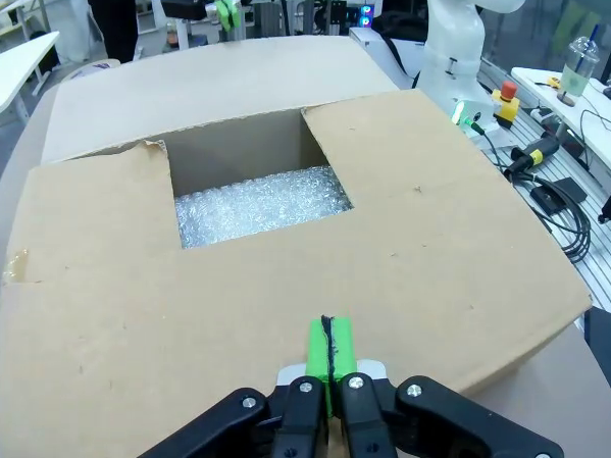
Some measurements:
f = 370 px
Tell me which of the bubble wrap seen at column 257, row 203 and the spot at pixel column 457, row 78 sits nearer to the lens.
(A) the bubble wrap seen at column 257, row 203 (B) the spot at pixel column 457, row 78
(A)
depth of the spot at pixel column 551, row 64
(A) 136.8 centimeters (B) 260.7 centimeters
(B)
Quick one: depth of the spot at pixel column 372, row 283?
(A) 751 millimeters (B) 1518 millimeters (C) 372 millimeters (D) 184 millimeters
(D)
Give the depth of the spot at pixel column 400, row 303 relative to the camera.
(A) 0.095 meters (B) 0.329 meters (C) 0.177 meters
(C)
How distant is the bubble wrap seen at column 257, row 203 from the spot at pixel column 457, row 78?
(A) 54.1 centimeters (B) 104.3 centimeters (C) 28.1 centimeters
(A)
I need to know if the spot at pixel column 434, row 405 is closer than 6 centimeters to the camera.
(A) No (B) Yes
(A)
